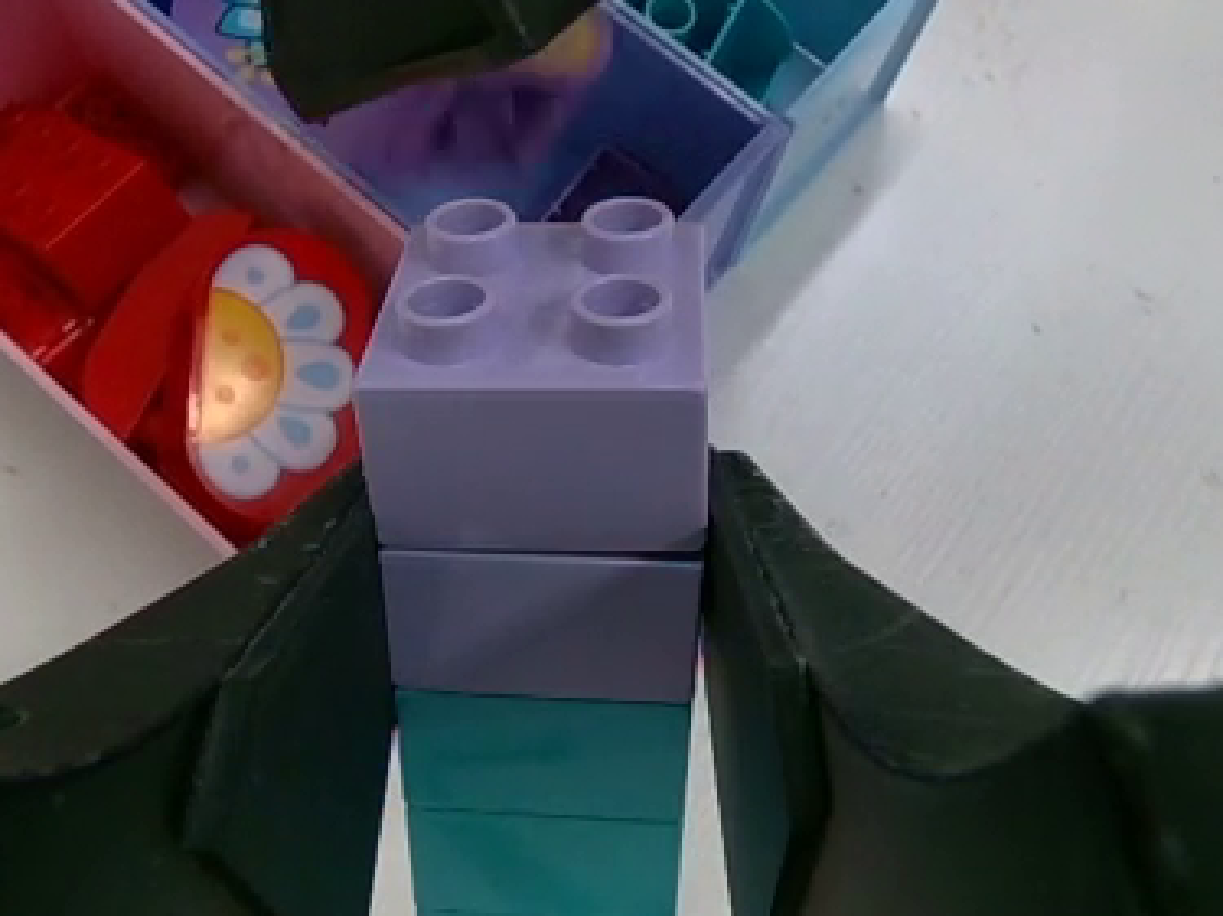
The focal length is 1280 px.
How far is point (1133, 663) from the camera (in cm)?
31.9
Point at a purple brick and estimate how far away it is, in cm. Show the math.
Position in the image: (533, 402)
Opposite edges: (360, 376), (706, 376)
Span in the image = 706 - 360 = 346 px
Actual span ≈ 3.1 cm
Depth = focal length · actual span / span in the image = 1280 · 3.1 / 346 = 11.5 cm
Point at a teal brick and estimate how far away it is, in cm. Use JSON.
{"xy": [474, 751], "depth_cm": 13.9}
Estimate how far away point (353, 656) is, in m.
0.117
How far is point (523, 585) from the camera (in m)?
0.124
